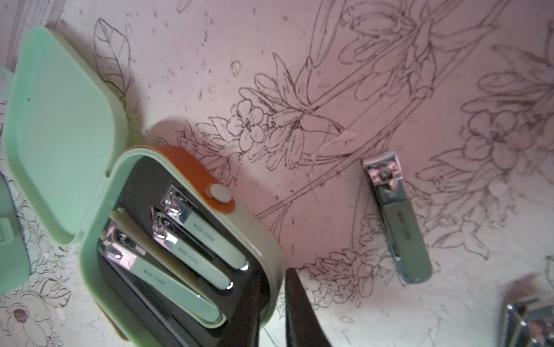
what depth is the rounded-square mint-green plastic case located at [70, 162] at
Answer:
From where the picture was taken, the rounded-square mint-green plastic case located at [70, 162] is about 133 mm away.
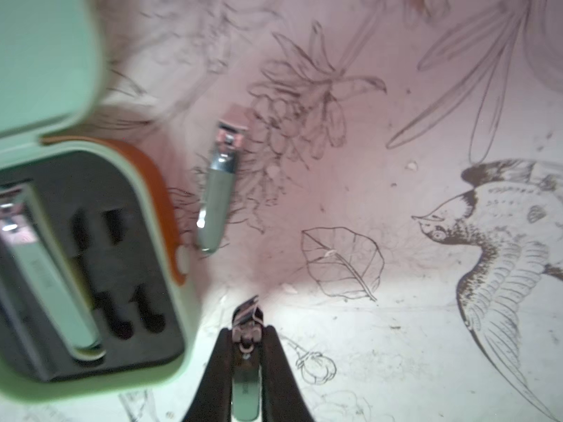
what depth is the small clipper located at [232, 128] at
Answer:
From where the picture was taken, the small clipper located at [232, 128] is about 92 mm away.
